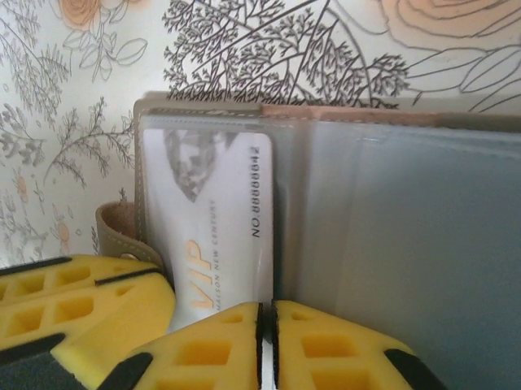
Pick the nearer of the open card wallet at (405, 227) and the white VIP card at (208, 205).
open card wallet
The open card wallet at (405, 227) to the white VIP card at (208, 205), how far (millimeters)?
55
